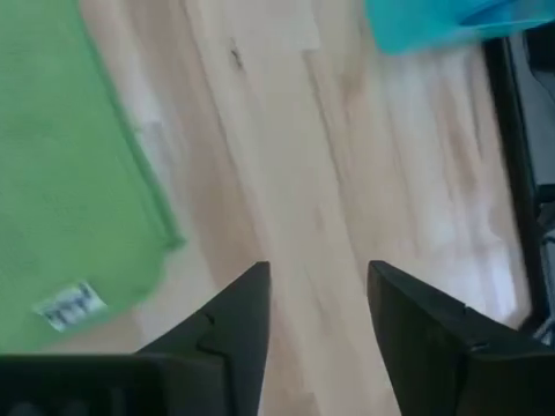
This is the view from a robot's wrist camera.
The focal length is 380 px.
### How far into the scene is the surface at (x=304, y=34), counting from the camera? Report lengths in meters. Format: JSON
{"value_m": 0.260}

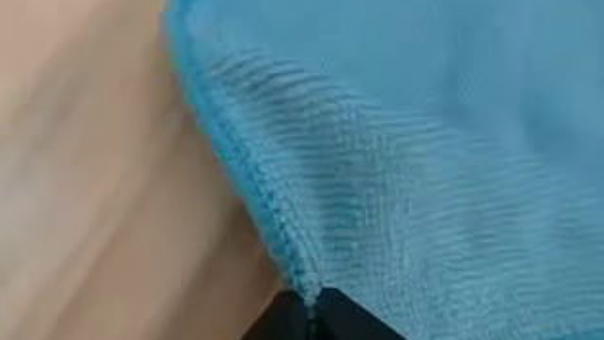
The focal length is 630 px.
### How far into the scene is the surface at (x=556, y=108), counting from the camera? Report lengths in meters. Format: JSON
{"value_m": 0.174}

